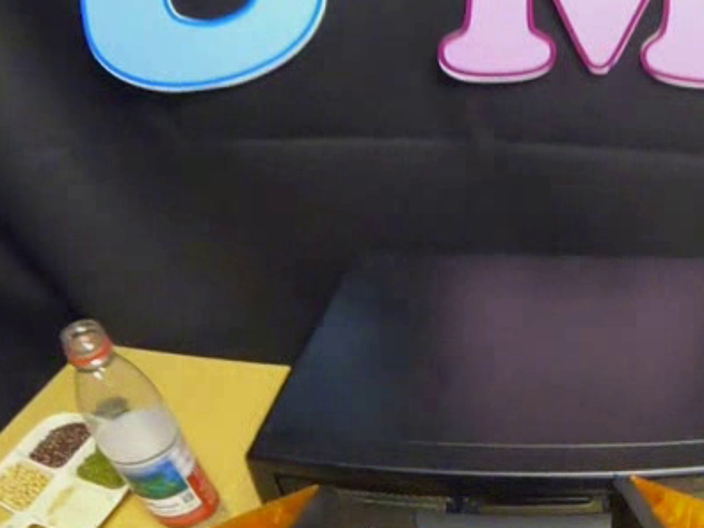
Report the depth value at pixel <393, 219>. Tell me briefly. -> Approximately 634 millimetres.
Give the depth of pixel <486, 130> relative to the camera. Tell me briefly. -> Looks like 568 millimetres.
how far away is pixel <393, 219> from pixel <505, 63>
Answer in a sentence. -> The distance is about 229 millimetres.
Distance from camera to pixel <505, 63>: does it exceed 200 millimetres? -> Yes
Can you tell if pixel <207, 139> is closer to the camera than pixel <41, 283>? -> Yes
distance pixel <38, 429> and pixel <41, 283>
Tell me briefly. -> Approximately 297 millimetres.
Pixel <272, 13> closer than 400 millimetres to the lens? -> No
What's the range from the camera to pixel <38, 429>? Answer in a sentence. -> I'd estimate 563 millimetres.
